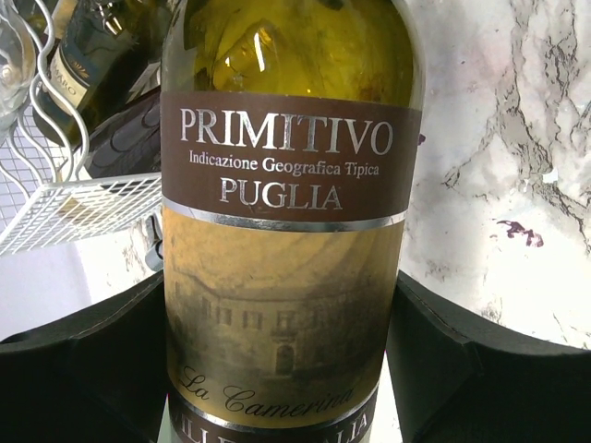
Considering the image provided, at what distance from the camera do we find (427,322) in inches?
3.53

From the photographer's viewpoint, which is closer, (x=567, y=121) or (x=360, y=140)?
(x=360, y=140)

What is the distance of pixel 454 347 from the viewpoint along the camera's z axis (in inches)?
2.92

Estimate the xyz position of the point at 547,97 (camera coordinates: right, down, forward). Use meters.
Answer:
(0.131, -0.068, 0.188)

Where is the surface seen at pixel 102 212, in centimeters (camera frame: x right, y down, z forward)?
(-20.8, -1.4, 38.1)

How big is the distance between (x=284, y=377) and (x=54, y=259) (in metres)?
0.624

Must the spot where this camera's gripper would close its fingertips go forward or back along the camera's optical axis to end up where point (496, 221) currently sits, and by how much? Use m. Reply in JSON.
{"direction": "forward", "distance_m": 0.065}

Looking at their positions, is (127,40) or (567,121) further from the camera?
(127,40)

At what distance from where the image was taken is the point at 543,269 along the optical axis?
0.205 m

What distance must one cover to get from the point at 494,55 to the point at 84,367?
232mm

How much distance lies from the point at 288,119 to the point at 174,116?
2.9cm

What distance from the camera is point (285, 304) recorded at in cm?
8.6

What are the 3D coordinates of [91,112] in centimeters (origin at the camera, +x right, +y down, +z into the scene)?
(-20.1, -11.1, 34.9)

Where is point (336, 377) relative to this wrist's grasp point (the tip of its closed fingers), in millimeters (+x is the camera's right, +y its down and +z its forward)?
(17, 22, -53)

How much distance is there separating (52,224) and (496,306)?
15.43 inches

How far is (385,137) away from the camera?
84mm

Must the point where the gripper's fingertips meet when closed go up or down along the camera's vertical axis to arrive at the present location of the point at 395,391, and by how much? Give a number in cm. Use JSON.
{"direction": "down", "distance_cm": 3.7}

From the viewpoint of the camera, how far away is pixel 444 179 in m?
0.227

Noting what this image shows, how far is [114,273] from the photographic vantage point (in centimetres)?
52.5

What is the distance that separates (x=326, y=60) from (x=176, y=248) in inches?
2.27

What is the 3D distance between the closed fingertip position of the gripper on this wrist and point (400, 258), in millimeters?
133

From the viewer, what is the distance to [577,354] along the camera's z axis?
42mm

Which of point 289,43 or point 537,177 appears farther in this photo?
point 537,177

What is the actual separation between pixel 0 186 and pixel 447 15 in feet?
1.915

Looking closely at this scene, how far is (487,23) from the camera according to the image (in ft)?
0.646

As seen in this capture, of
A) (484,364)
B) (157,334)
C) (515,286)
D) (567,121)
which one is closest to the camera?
(484,364)

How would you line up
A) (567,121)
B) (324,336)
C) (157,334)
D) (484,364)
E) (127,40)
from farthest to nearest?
(127,40), (567,121), (157,334), (324,336), (484,364)
